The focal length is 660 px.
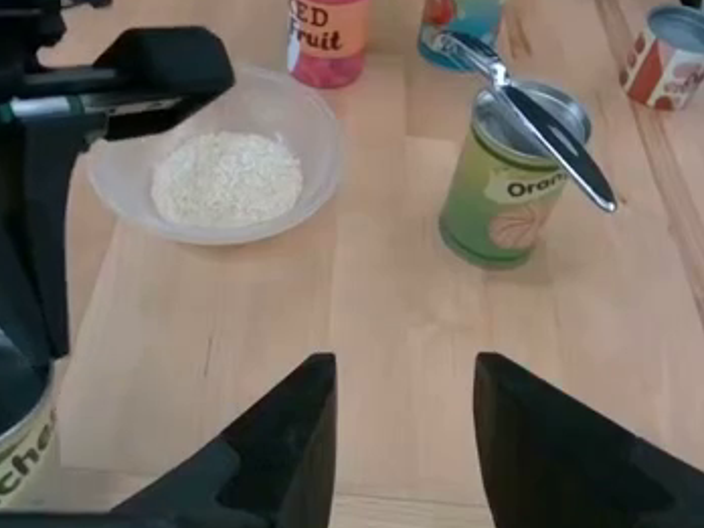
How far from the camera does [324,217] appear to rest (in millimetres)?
440

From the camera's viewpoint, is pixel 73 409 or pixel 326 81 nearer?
pixel 73 409

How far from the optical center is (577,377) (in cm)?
38.3

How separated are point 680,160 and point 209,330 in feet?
1.258

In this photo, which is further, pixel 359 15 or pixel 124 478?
pixel 359 15

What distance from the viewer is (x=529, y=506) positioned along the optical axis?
8.1 cm

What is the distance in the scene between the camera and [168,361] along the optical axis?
365 millimetres

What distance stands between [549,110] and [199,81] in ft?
0.697

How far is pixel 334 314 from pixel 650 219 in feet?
0.799

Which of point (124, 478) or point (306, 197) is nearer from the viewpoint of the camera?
point (124, 478)

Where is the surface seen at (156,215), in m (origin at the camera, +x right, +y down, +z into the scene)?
(-0.122, -0.030, 0.407)

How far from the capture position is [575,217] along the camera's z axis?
0.462m

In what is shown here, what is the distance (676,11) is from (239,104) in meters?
0.365

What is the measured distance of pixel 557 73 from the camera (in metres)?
0.567

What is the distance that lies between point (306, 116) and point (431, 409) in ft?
0.691

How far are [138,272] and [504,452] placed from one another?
1.134 ft

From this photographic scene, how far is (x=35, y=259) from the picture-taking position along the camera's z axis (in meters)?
0.205

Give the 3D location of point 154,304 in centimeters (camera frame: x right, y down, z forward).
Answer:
(-11.7, 2.4, 38.6)

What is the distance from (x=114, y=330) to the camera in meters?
0.373

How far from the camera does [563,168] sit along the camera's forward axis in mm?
336

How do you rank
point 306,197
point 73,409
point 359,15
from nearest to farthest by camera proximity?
point 73,409, point 306,197, point 359,15

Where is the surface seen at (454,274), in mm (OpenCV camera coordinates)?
(65, 6, 421)

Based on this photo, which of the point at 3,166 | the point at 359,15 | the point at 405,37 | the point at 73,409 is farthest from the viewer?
the point at 405,37
